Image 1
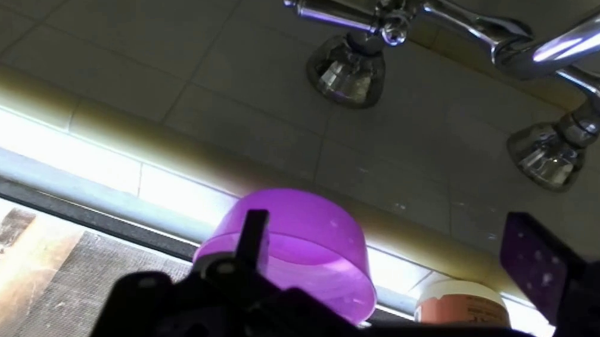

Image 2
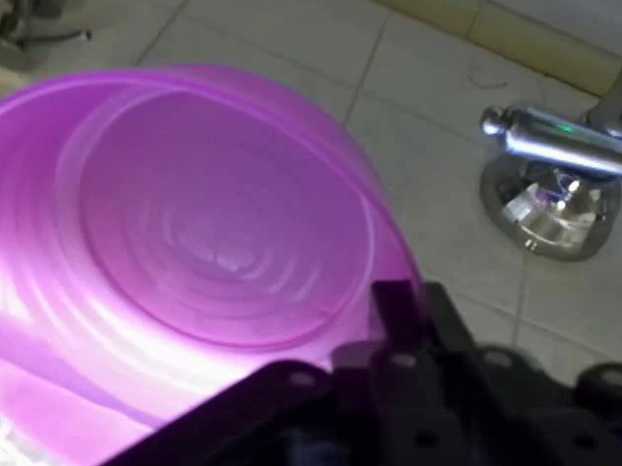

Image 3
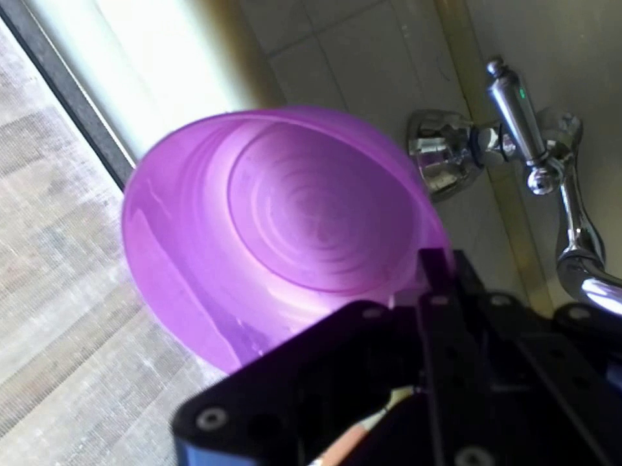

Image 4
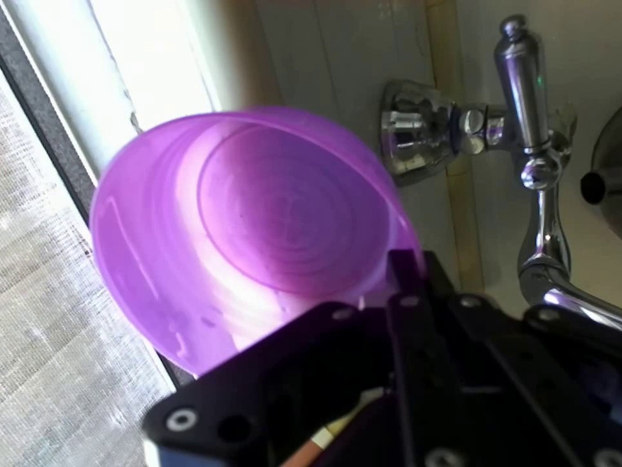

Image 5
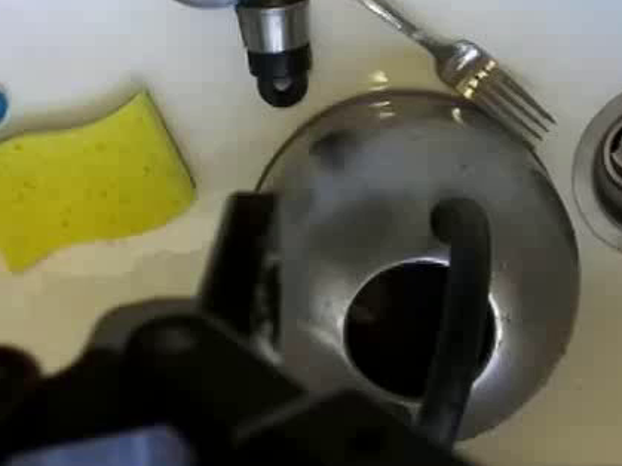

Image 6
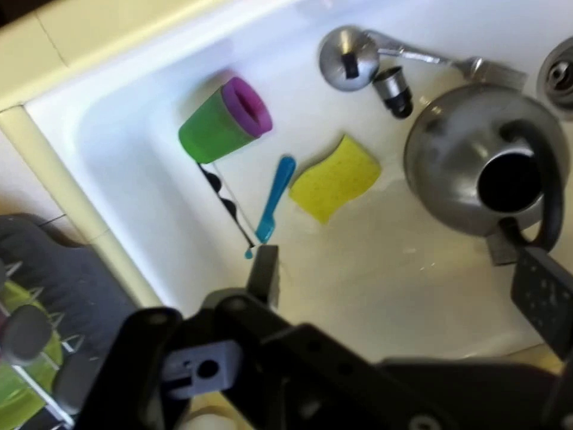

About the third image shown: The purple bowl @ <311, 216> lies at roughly one hundred ninety-five millimetres from the camera.
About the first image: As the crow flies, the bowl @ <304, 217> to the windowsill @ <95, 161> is one hundred fifty-six millimetres.
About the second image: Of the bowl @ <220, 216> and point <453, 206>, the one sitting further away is point <453, 206>.
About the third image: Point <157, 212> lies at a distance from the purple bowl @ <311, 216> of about fifty-nine millimetres.
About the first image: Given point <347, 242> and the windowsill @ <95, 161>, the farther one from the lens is the windowsill @ <95, 161>.
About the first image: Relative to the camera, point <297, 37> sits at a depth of four hundred fourteen millimetres.
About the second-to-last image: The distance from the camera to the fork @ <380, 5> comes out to five hundred ninety-six millimetres.
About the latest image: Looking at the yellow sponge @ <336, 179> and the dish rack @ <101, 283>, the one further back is the yellow sponge.
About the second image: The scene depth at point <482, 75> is four hundred fifty-three millimetres.
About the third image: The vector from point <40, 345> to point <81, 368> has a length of thirty-one millimetres.
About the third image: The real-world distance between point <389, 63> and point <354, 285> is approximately one hundred ninety-five millimetres.
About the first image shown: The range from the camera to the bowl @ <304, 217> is two hundred fifty-six millimetres.
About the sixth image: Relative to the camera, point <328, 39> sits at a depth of five hundred twenty-three millimetres.
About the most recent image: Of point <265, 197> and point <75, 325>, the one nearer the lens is point <75, 325>.
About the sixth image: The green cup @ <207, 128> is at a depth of five hundred fourteen millimetres.
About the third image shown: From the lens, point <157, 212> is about one hundred eighty-six millimetres away.
